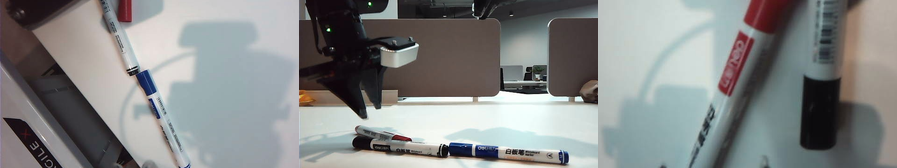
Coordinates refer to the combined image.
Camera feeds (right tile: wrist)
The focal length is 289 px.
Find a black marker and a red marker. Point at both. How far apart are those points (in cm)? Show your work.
Black marker: at (822, 35), depth: about 10.9 cm
Red marker: at (743, 68), depth: about 12.1 cm
Difference in the image plane: about 3.2 cm
Depth difference = 12.1 - 10.9 = 1.2 cm
Distance = sqrt(difference in the image plane^2 + depth difference^2) = sqrt(3.2^2 + 1.2^2) = 3.4 cm
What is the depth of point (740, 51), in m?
0.120
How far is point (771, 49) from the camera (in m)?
0.130
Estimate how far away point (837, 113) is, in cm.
12.0
